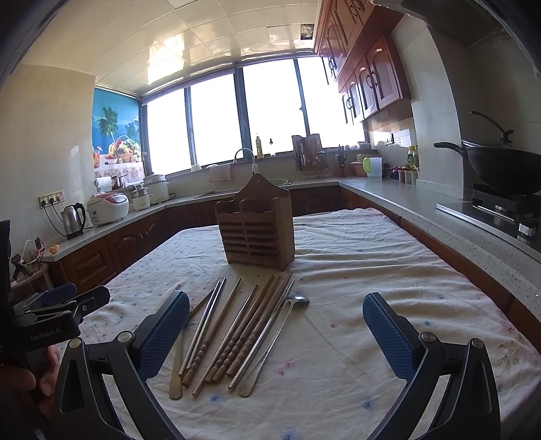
Quick one: how much further out is the point at <245, 324> than the point at <195, 392>?
A: 2.2 in B: 4.1 in
B
For this image, determine the depth of the point at <350, 369>.
A: 13.5 in B: 6.3 in
B
How far does the point at <246, 207> lie from the point of view of this shot?
A: 9.3 in B: 15.5 in
B
